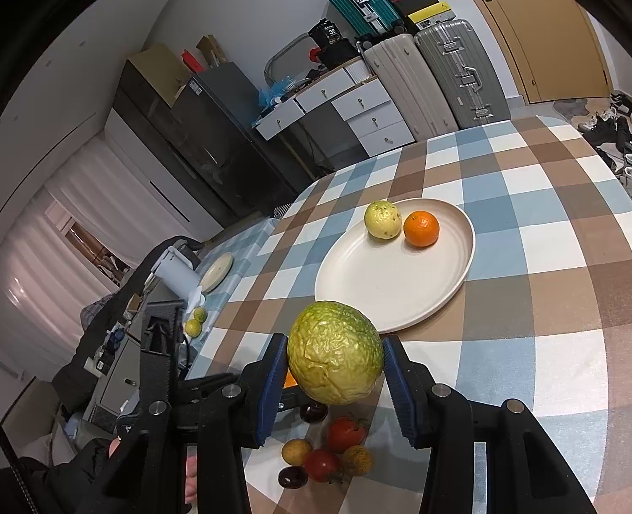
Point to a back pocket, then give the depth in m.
I can't answer that: there isn't a back pocket in the photo.
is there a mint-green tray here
no
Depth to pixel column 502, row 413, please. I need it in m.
0.055 m
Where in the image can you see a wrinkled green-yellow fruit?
column 336, row 352
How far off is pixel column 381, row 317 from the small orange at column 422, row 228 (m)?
0.112 m
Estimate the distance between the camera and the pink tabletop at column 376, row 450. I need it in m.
No pink tabletop in view, so I can't say.
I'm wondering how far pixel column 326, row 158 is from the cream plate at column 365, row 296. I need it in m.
2.548 m
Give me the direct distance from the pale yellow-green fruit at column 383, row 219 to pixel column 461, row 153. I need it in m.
0.245 m
